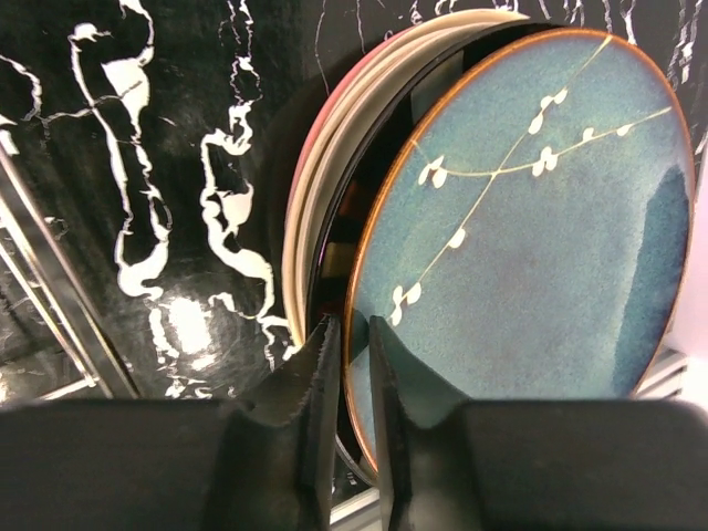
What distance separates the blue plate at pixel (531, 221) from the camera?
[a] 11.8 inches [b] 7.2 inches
[b]
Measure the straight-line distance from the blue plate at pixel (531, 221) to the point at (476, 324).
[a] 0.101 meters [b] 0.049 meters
[b]
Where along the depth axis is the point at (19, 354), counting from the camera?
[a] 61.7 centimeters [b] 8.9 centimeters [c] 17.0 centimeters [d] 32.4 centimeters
[c]
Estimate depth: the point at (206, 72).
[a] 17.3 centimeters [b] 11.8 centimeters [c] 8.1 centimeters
[a]
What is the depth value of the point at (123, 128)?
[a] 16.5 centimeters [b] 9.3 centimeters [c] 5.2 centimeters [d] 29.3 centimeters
[a]
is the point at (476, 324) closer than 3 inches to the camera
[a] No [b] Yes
[a]
